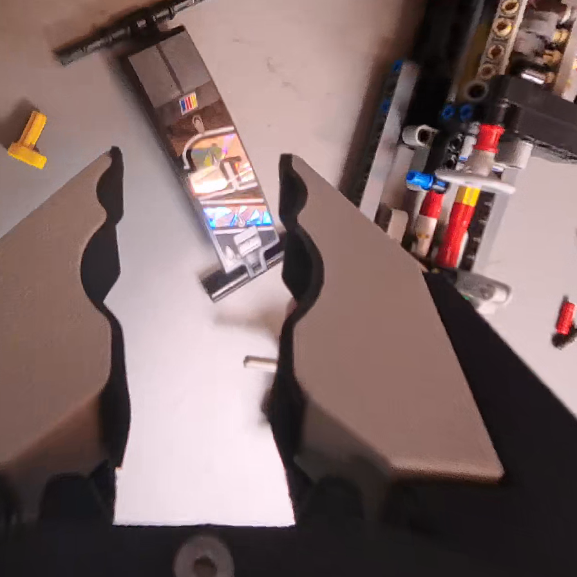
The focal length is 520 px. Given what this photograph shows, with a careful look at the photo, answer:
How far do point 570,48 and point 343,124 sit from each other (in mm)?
83

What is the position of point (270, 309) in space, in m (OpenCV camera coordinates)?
(-0.009, 0.007, 0.211)

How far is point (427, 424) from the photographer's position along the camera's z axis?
74 millimetres

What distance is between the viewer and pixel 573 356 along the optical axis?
304 mm

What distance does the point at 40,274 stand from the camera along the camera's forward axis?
0.280 ft

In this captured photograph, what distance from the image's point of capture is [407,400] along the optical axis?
0.08 m

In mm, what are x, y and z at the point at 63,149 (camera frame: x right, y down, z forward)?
(-74, -46, 156)

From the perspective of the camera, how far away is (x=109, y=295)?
179mm

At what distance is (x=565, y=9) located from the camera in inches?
7.49

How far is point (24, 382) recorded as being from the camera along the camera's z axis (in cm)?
7.0

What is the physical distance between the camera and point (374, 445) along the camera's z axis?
0.232 feet

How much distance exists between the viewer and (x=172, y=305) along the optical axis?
7.53 inches

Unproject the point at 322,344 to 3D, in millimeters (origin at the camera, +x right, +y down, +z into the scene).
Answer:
(4, 8, 82)
